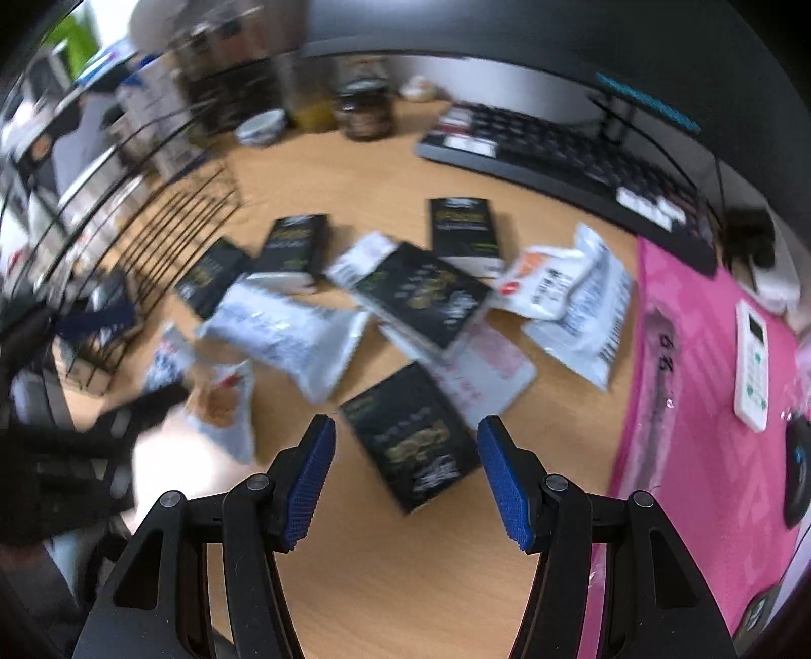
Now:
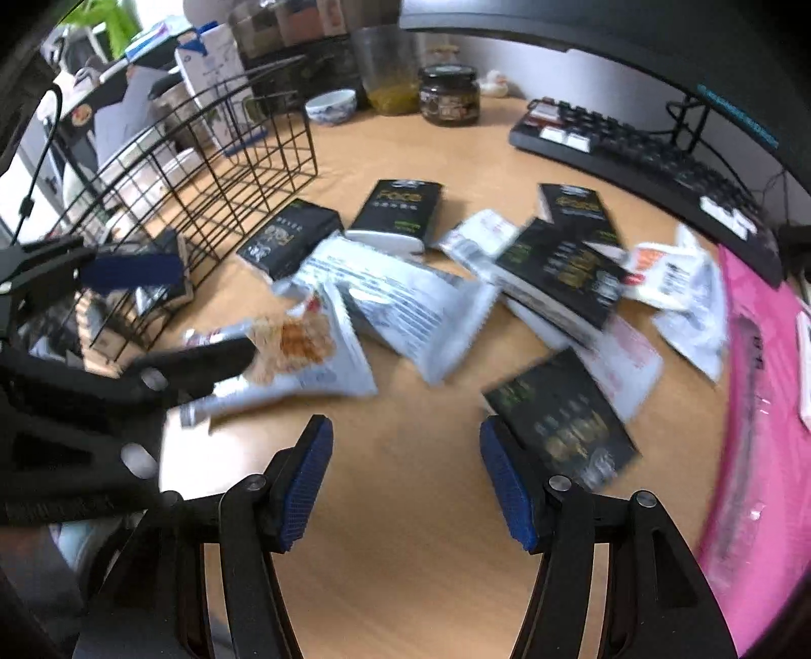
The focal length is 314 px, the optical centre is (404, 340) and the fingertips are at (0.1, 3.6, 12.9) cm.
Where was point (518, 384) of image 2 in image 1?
[364, 399]
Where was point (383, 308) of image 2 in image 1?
[271, 347]
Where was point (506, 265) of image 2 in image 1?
[366, 293]
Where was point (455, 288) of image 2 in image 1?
[328, 321]
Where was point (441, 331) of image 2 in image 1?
[319, 359]
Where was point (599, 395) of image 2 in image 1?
[442, 405]
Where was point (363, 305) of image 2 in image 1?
[257, 346]
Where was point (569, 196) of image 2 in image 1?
[453, 209]
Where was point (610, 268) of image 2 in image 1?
[468, 285]
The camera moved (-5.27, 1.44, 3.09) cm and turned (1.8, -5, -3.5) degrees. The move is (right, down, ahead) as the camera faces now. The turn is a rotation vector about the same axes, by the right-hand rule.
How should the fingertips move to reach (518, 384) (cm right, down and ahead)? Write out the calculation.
In image 1: (364, 399)
Lens distortion: small
With the camera's turn undone = (364, 399) rotated by (-1.8, 5, 3.5) degrees = (388, 407)
Disparity in x = 388 - 518 = -130 px
Pixels from centre = 388 - 404 = -16 px
Depth = (focal length * move right - pixels from centre * move ahead) / disparity = (314 * (-5.27) - (-16) * 3.09) / (-130) = (-1654.78 - (-49.44)) / (-130) = -1605.34 / (-130) = 12.3 cm
Right of the camera ≈ 4.7 cm
Down from the camera ≈ 1.8 cm
From the fingertips = (right, down, depth) - fingertips = (4.7, 1.8, 12.3) - (0.1, 3.6, 12.9) = (4.6, -1.8, -0.6) cm
Between the fingers? no
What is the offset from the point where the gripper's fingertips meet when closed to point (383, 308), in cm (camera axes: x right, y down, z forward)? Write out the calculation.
In image 1: (271, 347)
Lens distortion: too large to triangulate
Depth by eye ≈ 13.9 cm
Right of the camera = (x - centre x) * depth / focal length = (383 - 404) * 13.9 / 314 = -0.9 cm
Down from the camera = (y - centre y) * depth / focal length = (308 - 340) * 13.9 / 314 = -1.4 cm
From the fingertips = (right, down, depth) - fingertips = (-0.9, -1.4, 13.9) - (0.1, 3.6, 12.9) = (-1.0, -5.0, 1.0) cm
Between the fingers? no
